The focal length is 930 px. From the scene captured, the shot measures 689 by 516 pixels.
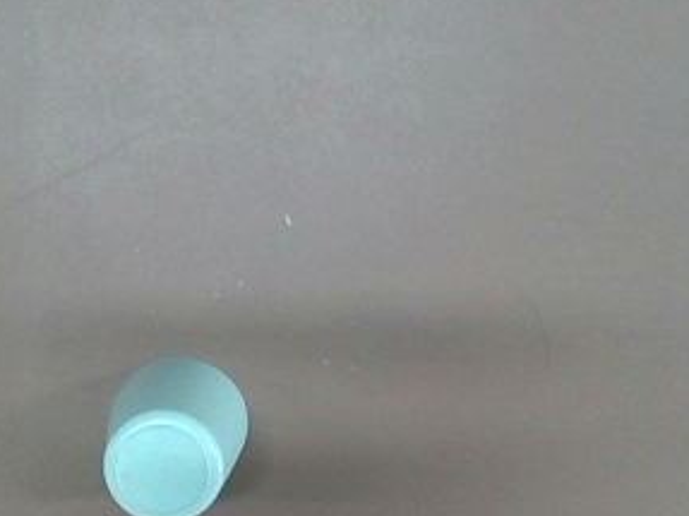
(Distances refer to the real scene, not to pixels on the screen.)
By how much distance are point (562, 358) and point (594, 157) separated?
10.9 cm

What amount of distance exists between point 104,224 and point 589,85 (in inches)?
10.44

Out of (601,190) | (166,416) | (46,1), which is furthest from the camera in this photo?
(601,190)

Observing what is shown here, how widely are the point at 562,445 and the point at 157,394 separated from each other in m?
0.23

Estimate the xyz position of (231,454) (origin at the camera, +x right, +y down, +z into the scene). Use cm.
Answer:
(-5.6, 9.8, 45.2)

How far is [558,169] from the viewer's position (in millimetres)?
509

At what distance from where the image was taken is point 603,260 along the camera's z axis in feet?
1.69

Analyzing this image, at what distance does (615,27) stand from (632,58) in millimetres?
18

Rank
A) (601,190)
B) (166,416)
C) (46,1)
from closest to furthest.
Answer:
(166,416), (46,1), (601,190)

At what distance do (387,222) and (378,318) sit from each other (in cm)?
5.2

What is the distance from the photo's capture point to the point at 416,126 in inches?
19.69

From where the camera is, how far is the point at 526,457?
1.719ft

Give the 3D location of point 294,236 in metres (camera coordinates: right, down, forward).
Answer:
(-0.028, -0.011, 0.500)

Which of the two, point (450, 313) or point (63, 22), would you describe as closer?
point (63, 22)

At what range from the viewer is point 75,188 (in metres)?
0.49

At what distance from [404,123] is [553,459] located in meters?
0.20

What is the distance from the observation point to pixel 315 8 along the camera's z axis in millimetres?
490

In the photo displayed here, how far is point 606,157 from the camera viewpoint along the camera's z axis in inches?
20.10

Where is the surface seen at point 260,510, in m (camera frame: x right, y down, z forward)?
(-0.048, 0.143, 0.514)

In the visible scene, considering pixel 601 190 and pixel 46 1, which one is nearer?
pixel 46 1

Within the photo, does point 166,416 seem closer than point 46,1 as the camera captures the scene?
Yes

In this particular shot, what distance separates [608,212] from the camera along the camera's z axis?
51.4 cm

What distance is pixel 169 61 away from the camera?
0.48 meters
